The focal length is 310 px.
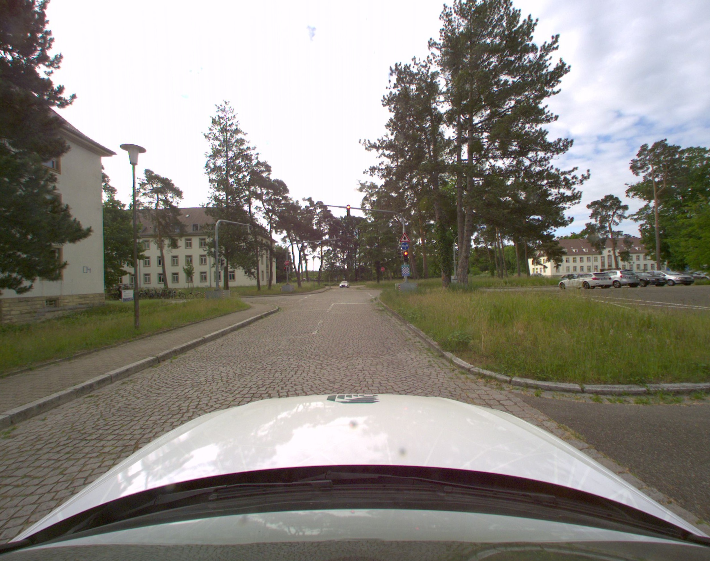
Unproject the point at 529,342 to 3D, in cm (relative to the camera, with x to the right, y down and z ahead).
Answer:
(318, 113, 577)

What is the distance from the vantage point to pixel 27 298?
17.9 metres

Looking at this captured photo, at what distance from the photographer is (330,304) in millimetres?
19590

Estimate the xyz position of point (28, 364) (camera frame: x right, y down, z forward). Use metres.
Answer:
(-6.00, 1.52, 5.59)

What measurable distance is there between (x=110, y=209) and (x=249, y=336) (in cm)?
3742

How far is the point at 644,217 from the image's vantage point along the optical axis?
75326mm

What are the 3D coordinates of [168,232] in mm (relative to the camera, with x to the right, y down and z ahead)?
(-33361, -8434, 54718)

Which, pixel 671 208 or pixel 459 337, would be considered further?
pixel 671 208

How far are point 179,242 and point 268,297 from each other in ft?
139

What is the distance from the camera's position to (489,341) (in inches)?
244

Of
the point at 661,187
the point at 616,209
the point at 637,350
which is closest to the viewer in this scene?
the point at 637,350

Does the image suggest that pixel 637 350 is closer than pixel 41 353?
Yes

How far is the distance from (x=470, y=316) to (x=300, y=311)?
9820mm

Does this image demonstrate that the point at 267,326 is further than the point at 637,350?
Yes

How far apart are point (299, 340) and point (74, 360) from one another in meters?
4.62

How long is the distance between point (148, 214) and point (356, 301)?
5007 centimetres

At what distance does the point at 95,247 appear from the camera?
22.9 metres

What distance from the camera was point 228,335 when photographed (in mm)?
9908

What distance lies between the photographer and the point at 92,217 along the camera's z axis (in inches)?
894

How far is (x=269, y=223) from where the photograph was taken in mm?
40970

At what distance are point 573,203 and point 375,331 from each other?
63.8 feet

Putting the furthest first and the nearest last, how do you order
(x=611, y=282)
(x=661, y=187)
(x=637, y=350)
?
1. (x=661, y=187)
2. (x=611, y=282)
3. (x=637, y=350)

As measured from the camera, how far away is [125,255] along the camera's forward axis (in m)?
36.4
